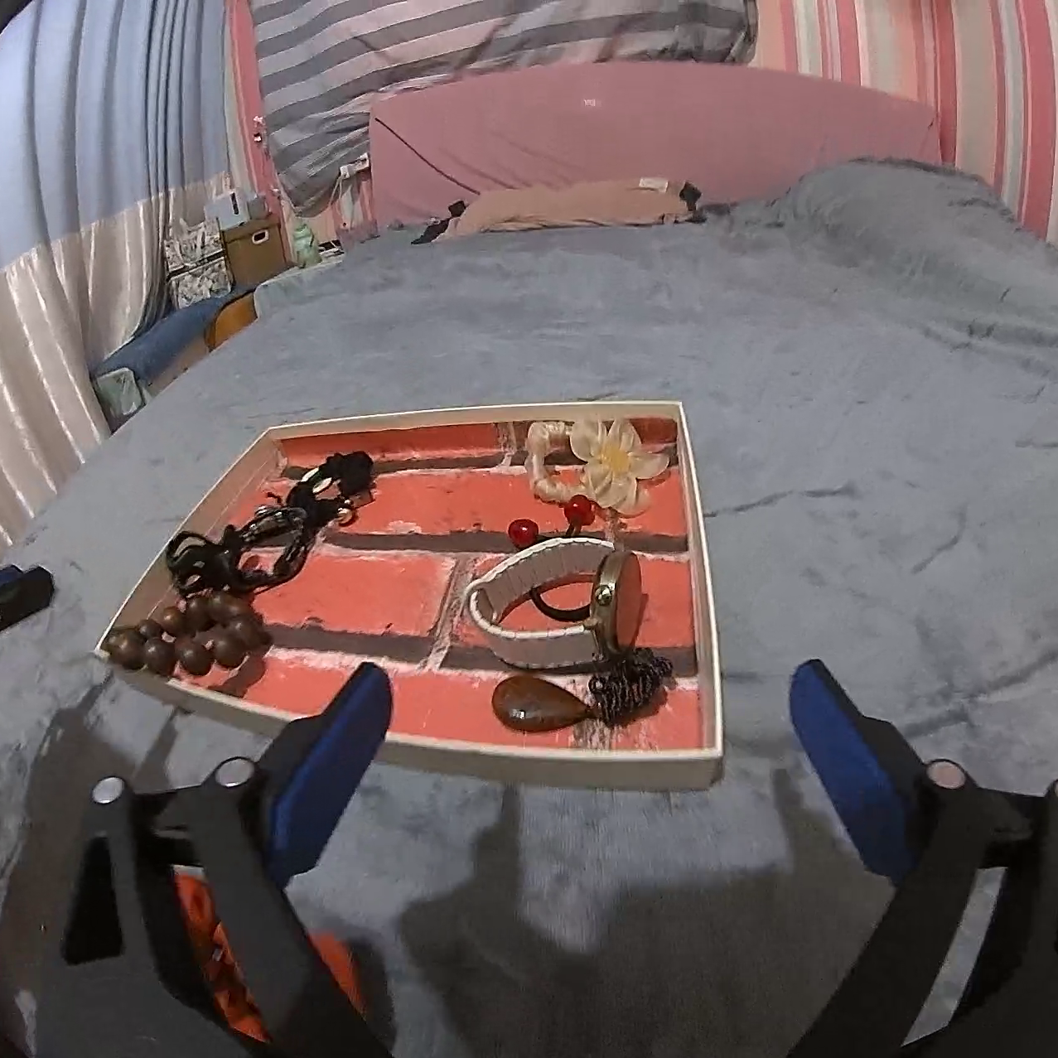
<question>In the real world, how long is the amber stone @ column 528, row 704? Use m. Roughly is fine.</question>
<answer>About 0.04 meters.</answer>
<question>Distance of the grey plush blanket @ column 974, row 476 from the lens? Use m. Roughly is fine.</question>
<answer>About 0.30 meters.</answer>
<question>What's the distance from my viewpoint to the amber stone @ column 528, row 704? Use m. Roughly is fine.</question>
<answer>About 0.20 meters.</answer>
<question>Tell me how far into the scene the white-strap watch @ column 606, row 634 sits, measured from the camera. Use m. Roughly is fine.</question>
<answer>About 0.20 meters.</answer>
